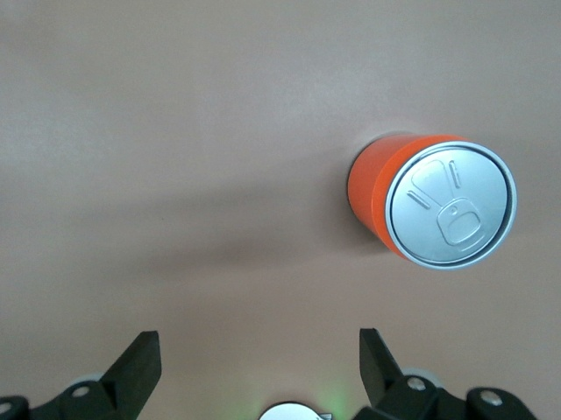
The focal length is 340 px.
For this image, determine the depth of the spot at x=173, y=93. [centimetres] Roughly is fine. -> 59 cm
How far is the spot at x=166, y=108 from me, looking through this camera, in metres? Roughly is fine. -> 0.60 m
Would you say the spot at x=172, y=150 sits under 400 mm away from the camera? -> no
